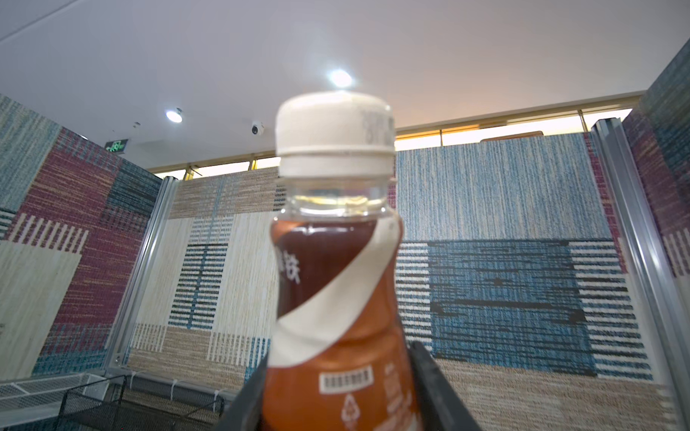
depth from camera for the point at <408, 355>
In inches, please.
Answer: 3.2in, roughly.
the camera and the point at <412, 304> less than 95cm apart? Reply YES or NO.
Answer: YES
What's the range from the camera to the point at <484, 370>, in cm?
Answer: About 46.7cm.
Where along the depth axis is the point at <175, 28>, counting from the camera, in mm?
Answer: That's 1531mm.
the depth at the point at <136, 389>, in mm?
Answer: 653mm or so.
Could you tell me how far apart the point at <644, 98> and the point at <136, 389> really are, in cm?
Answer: About 120.7cm apart.
